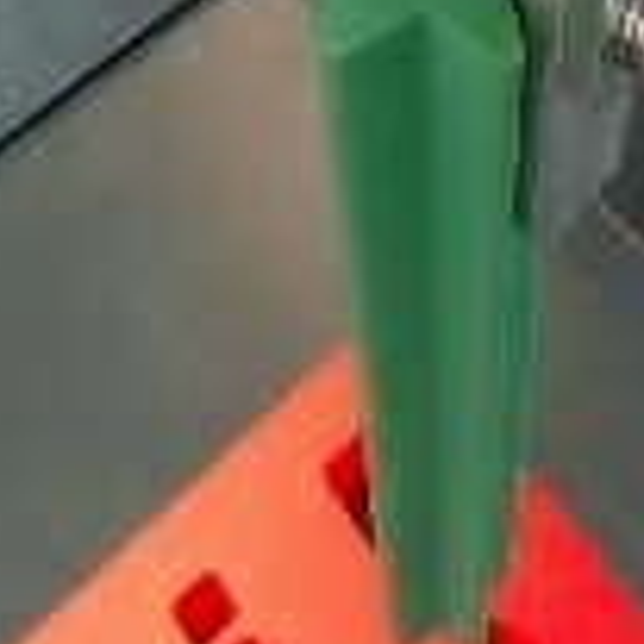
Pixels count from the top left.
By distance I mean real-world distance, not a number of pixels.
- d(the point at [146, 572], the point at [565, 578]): 15.4 centimeters
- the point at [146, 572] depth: 36.9 centimeters
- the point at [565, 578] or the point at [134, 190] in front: the point at [565, 578]
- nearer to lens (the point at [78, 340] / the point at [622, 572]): the point at [622, 572]
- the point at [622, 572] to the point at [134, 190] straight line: 28.0 centimeters
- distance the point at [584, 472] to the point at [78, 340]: 24.0 centimeters
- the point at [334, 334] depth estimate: 46.5 centimeters
